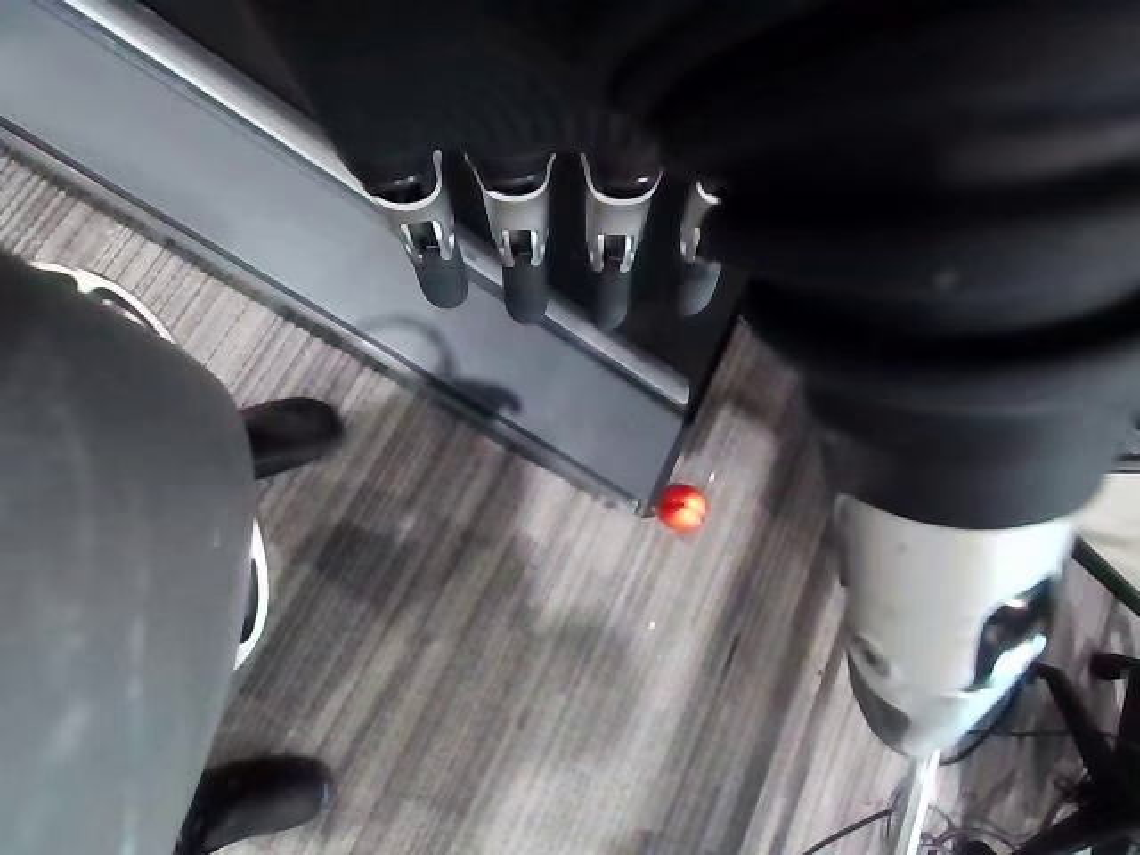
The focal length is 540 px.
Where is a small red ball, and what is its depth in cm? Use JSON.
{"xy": [681, 506], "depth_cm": 68.9}
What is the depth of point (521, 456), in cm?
65.0
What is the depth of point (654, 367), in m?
0.558
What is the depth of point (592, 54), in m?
0.063
